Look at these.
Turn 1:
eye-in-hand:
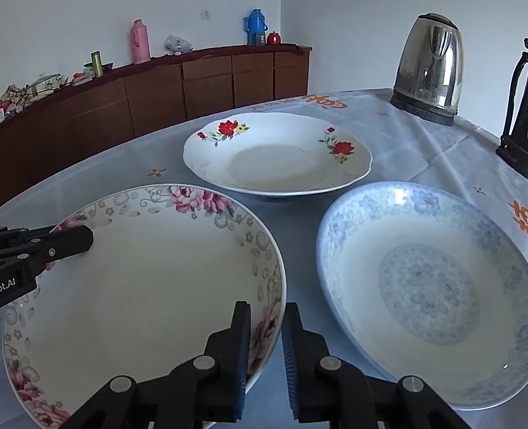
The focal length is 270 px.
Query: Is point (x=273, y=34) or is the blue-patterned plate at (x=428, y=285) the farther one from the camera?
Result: point (x=273, y=34)
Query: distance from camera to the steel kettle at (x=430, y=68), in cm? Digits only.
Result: 42.7
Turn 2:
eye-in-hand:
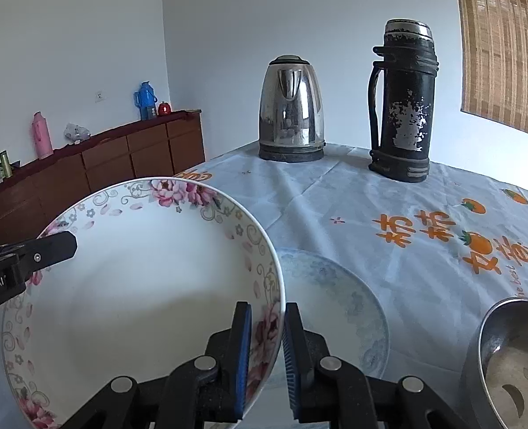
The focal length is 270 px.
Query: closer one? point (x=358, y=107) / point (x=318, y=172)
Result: point (x=318, y=172)
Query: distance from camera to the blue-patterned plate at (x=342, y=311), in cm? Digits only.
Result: 20.2
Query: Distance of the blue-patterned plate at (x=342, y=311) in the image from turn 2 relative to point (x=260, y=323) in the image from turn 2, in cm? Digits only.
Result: 10.7
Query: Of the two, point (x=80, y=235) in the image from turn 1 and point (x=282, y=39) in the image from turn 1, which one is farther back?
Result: point (x=282, y=39) in the image from turn 1
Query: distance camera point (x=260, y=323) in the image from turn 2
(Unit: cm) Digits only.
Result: 12.1
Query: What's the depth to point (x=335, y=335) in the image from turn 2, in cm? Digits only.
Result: 18.6
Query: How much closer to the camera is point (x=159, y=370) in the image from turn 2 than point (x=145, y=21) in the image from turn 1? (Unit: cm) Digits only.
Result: 147.0
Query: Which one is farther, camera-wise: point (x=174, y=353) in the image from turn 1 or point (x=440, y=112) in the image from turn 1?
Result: point (x=440, y=112) in the image from turn 1
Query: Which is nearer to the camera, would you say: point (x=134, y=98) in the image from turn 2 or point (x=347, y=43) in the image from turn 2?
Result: point (x=347, y=43) in the image from turn 2
